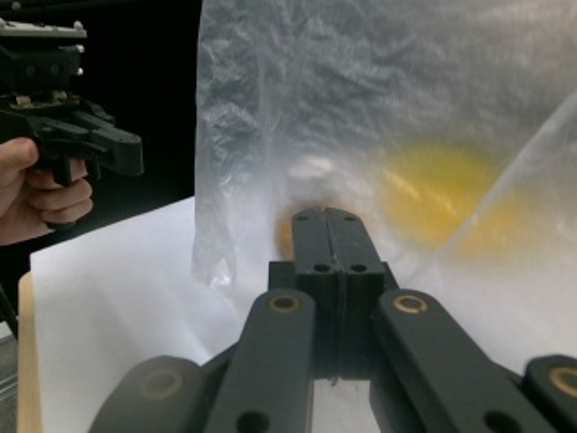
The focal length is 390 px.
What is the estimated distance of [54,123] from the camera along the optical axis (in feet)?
0.915

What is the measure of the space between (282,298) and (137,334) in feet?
1.135

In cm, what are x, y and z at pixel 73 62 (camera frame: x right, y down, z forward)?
(-17.8, -12.8, 32.2)

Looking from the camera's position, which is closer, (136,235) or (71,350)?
(71,350)

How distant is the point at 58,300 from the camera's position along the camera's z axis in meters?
0.439

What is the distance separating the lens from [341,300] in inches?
3.15

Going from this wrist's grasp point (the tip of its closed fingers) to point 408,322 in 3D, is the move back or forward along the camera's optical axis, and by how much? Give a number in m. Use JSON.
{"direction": "back", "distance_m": 0.048}

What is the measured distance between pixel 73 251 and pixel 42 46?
0.304m

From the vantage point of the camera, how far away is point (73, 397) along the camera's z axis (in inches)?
12.44

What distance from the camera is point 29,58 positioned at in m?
0.299

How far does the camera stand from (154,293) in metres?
0.426

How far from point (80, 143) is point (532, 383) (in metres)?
0.288

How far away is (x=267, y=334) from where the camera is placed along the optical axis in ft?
0.203

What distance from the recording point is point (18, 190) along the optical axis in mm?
314

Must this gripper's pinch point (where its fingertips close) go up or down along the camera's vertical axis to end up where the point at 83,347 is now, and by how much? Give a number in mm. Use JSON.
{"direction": "down", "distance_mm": 117}

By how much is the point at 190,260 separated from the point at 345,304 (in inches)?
16.43

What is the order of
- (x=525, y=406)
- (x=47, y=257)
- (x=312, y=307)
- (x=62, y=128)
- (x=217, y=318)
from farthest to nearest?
(x=47, y=257)
(x=217, y=318)
(x=62, y=128)
(x=312, y=307)
(x=525, y=406)

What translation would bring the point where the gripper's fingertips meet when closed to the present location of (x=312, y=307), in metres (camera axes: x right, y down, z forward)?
(-0.004, 0.010, -0.044)

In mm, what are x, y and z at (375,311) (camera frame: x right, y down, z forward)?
(16, 17, 70)

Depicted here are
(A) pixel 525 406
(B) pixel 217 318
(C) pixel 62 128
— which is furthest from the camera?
(B) pixel 217 318

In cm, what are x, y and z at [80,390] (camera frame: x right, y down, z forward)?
(-17.2, 14.4, 32.1)

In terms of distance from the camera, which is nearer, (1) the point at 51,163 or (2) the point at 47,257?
(1) the point at 51,163

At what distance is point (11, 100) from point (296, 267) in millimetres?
329

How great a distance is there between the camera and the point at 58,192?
1.047 ft

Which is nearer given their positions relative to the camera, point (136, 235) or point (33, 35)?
point (33, 35)

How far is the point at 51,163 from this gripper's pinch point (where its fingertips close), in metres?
0.263
